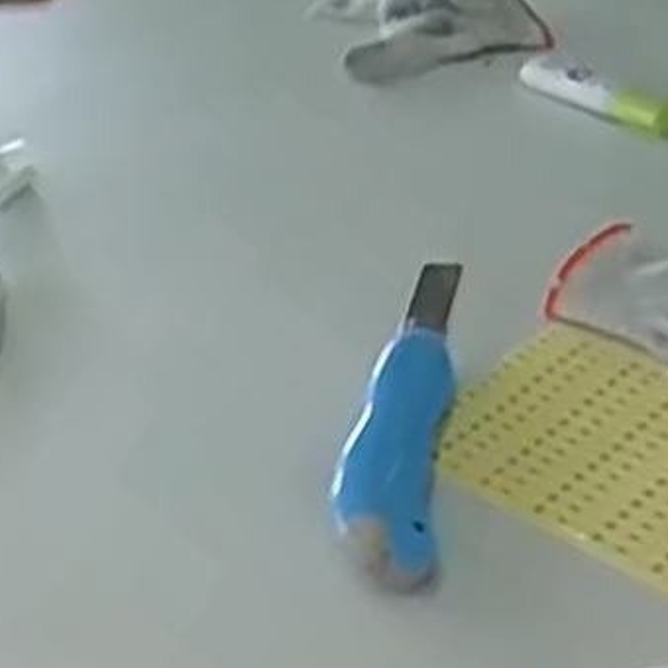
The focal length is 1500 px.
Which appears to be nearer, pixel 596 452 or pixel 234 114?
pixel 596 452

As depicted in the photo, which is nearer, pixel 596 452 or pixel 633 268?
pixel 596 452

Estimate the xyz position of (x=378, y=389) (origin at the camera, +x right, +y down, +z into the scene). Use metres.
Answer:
(0.017, 0.022, 0.587)

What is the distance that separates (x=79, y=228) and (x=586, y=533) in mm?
614

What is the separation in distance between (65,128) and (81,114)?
0.017 m

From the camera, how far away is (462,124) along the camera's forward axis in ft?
2.942

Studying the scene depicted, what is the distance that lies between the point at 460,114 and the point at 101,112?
29.8 centimetres

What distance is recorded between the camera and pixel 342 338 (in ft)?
3.286

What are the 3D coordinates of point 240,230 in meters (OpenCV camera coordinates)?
(-0.064, -0.071, 1.024)

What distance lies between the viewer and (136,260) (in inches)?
41.67

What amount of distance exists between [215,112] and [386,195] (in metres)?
0.148

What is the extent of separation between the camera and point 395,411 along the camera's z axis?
57.8 centimetres

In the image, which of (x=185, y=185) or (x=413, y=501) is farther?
(x=185, y=185)

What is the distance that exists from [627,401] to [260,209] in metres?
0.460

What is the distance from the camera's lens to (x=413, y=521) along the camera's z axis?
0.538 meters

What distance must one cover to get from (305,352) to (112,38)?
269mm

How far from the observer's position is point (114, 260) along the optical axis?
3.492 feet

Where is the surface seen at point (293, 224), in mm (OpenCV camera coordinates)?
(-27, -73, 1002)

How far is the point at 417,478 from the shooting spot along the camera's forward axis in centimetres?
56.1

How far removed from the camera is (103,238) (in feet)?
3.505

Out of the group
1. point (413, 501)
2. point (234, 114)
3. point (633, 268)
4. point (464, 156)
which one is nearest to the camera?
point (413, 501)

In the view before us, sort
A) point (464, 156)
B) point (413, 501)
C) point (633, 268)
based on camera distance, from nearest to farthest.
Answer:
point (413, 501) → point (633, 268) → point (464, 156)

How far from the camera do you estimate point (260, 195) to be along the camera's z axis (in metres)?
1.010
